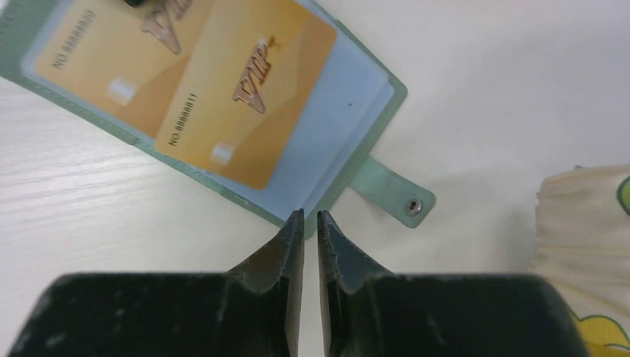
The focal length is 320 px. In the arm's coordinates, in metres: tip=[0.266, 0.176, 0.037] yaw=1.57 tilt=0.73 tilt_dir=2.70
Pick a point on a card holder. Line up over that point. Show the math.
Card holder: pixel (322, 166)
Spot straight below the gripper: (295, 202)
Gap right in the picture ≈ 0.015 m
Gap up in the picture ≈ 0.018 m
Picture right, in the arm's axes = (cos(yaw), sin(yaw)) = (cos(1.57), sin(1.57)) = (0.001, 1.000)
Picture up, in the arm's axes = (-sin(yaw), cos(yaw)) = (-1.000, 0.001)
Move = gap right × picture right + gap up × picture up = 0.015 × (0.001, 1.000) + 0.018 × (-1.000, 0.001) = (-0.018, 0.015) m
Goal = tip + move = (0.266, 0.176) + (-0.018, 0.015) = (0.248, 0.191) m
Distance to move = √((-0.018)² + 0.015²) = 0.023 m
Lined up before the move (within 0.02 m)? 0.023 ≥ 0.02, so no
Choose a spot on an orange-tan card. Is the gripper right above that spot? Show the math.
Orange-tan card: pixel (258, 56)
Spot straight below the gripper: (295, 202)
Gap right in the picture ≈ -0.018 m
Gap up in the picture ≈ 0.071 m
Picture right, in the arm's axes = (cos(yaw), sin(yaw)) = (cos(1.57), sin(1.57)) = (0.001, 1.000)
Picture up, in the arm's axes = (-sin(yaw), cos(yaw)) = (-1.000, 0.001)
Move = gap right × picture right + gap up × picture up = -0.018 × (0.001, 1.000) + 0.071 × (-1.000, 0.001) = (-0.071, -0.018) m
Goal = tip + move = (0.266, 0.176) + (-0.071, -0.018) = (0.195, 0.158) m
Distance to move = √((-0.071)² + (-0.018)²) = 0.073 m
Lined up (within 0.02 m)? 0.073 ≥ 0.02, so no
